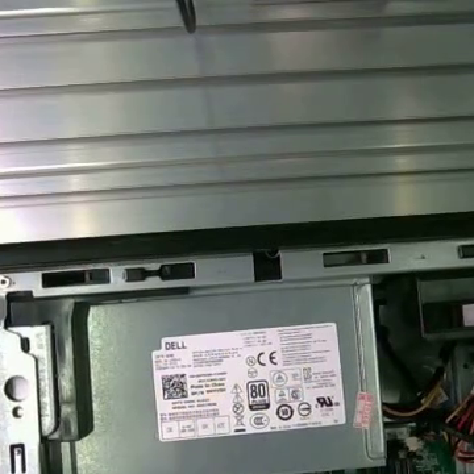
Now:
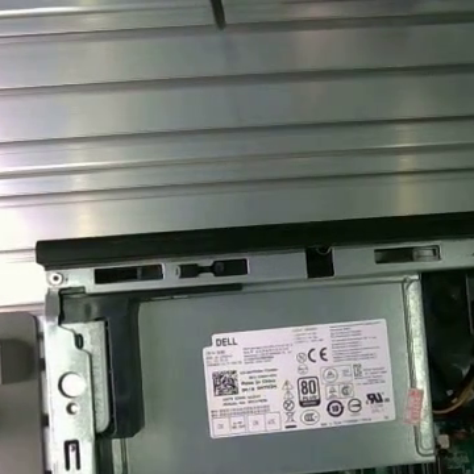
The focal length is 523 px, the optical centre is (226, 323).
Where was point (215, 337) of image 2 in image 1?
[164, 341]
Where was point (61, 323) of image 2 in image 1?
[7, 326]
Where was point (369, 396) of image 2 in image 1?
[319, 400]
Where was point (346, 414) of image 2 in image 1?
[296, 417]
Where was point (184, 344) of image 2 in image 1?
[134, 347]
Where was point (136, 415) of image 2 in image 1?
[83, 418]
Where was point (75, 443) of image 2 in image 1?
[21, 446]
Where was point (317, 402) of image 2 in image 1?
[267, 405]
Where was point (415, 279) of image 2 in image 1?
[366, 283]
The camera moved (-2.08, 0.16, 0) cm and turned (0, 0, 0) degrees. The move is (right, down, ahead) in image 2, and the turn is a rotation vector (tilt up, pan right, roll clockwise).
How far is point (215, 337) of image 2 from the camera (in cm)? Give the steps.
In image 1: (164, 341)
Lens distortion: small
Without the rotation = (164, 341) rotated by (0, 0, 0) degrees = (164, 341)
Parallax in x = 164 - 215 = -51 px
Pixels from centre = 164 - 226 = -62 px
Depth = (focal length * move right - pixels from centre * move ahead) / parallax = (523 * (-2.08) - (-62) * 0) / (-51) = (-1087.84 - 0) / (-51) = -1087.84 / (-51) = 21.3 cm
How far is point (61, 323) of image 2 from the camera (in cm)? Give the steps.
In image 1: (7, 326)
Lens distortion: small
Without the rotation = (7, 326) rotated by (0, 0, 0) degrees = (7, 326)
Parallax in x = 7 - 61 = -54 px
Pixels from centre = 7 - 226 = -219 px
Depth = (focal length * move right - pixels from centre * move ahead) / parallax = (523 * (-2.08) - (-219) * 0) / (-54) = (-1087.84 - 0) / (-54) = -1087.84 / (-54) = 20.1 cm
